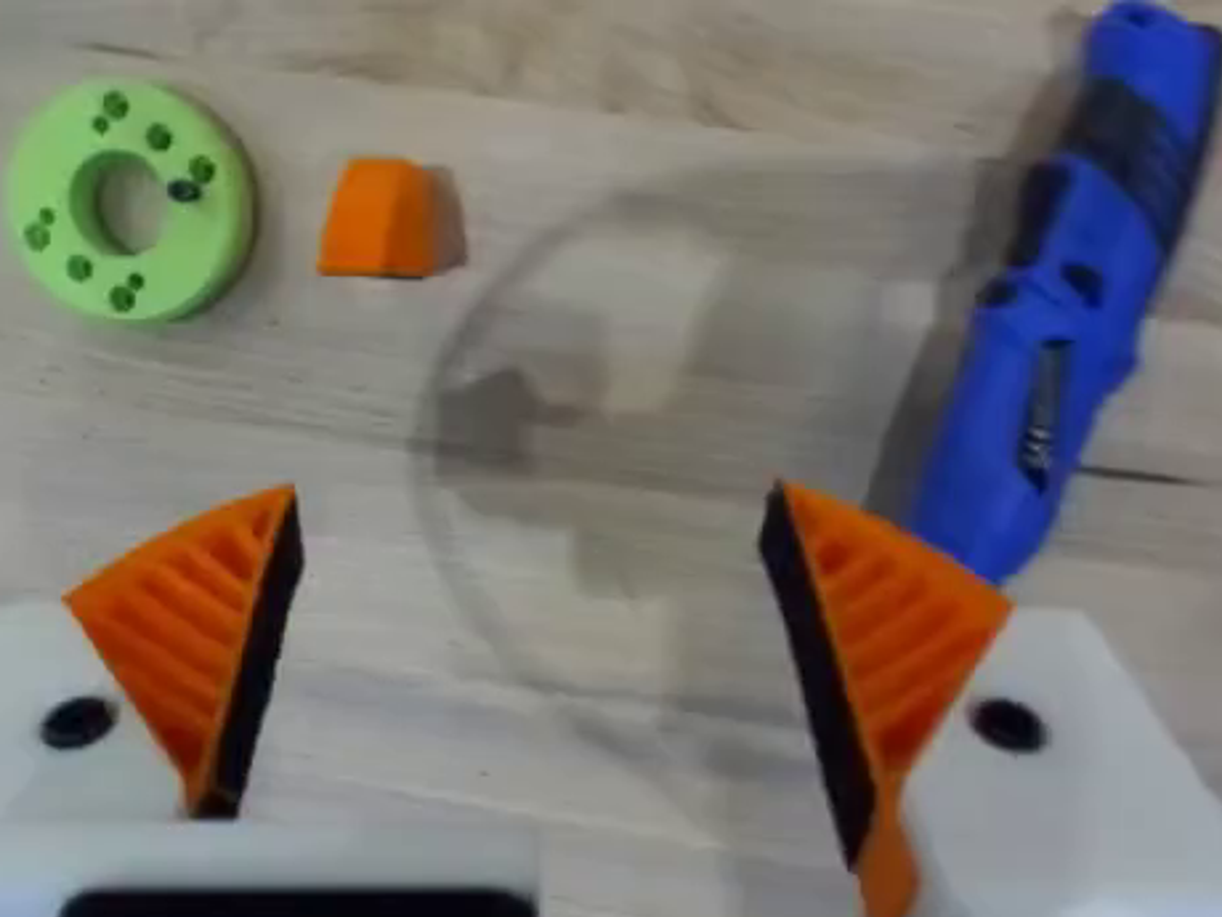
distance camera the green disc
Approximately 13.8 inches.
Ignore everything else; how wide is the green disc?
Approximately 3.6 inches.
